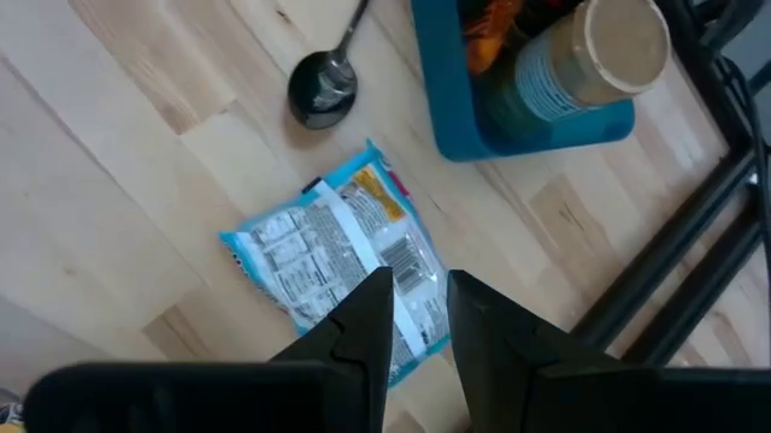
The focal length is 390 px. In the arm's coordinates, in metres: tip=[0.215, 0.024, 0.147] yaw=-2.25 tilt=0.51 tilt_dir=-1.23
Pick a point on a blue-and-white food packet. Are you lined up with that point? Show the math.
Blue-and-white food packet: pixel (335, 255)
Going straight down, the gripper lands at: (343, 265)
Offset right in the picture ≈ -0.004 m
Offset up in the picture ≈ 0.005 m
Picture right, in the arm's axes = (cos(yaw), sin(yaw)) = (cos(-2.25), sin(-2.25)) = (-0.628, -0.778)
Picture up, in the arm's axes = (-sin(yaw), cos(yaw)) = (0.778, -0.628)
Move = offset right × picture right + offset up × picture up = -0.004 × (-0.628, -0.778) + 0.005 × (0.778, -0.628) = (0.006, 0.000) m
New position = tip + move = (0.215, 0.024) + (0.006, 0.000) = (0.221, 0.024) m
Distance to move = √(0.006² + 0.000²) = 0.006 m
Lined up (within 0.02 m)? 0.006 < 0.02, so yes
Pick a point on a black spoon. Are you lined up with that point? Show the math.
Black spoon: pixel (322, 83)
Going straight down, the gripper lands at: (343, 265)
Offset right in the picture ≈ -0.012 m
Offset up in the picture ≈ 0.112 m
Picture right, in the arm's axes = (cos(yaw), sin(yaw)) = (cos(-2.25), sin(-2.25)) = (-0.628, -0.778)
Picture up, in the arm's axes = (-sin(yaw), cos(yaw)) = (0.778, -0.628)
Move = offset right × picture right + offset up × picture up = -0.012 × (-0.628, -0.778) + 0.112 × (0.778, -0.628) = (0.095, -0.061) m
New position = tip + move = (0.215, 0.024) + (0.095, -0.061) = (0.310, -0.037) m
Distance to move = √(0.095² + (-0.061)²) = 0.113 m
Lined up (within 0.02 m)? 0.113 ≥ 0.02, so no
